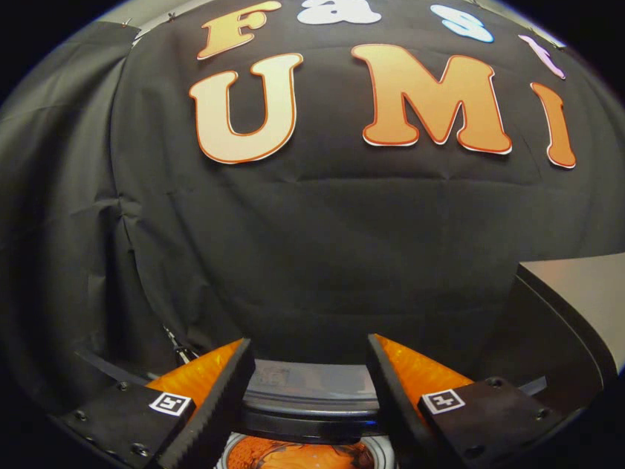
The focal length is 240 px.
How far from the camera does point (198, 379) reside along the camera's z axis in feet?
0.282

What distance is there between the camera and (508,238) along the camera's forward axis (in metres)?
0.466

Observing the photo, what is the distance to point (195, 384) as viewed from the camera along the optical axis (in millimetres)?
80

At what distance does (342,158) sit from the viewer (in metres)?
0.499

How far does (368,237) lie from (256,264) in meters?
0.299

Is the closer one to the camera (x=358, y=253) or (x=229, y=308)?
(x=358, y=253)

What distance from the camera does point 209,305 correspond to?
2.289 feet

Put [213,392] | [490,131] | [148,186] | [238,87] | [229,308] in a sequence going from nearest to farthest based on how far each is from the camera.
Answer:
1. [213,392]
2. [490,131]
3. [238,87]
4. [148,186]
5. [229,308]

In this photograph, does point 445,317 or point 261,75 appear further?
point 445,317

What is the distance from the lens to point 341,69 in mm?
432

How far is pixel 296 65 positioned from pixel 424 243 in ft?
1.924

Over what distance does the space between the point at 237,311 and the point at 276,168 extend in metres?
0.497

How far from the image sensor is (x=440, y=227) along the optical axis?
497 mm

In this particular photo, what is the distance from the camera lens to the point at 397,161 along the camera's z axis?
47.8 centimetres

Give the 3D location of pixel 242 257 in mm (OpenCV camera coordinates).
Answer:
(-187, 70, 620)

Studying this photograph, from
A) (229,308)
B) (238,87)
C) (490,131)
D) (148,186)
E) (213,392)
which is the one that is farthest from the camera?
(229,308)

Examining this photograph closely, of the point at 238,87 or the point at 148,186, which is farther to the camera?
the point at 148,186

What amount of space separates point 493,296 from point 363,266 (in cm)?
40.6

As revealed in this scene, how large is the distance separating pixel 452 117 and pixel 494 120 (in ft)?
0.455

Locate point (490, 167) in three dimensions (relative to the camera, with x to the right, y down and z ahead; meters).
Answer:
(0.429, -0.189, 0.434)

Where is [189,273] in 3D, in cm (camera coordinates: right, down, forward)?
(-38.5, 13.7, 67.2)

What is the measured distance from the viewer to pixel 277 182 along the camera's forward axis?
1.777 feet

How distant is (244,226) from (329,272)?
0.822ft
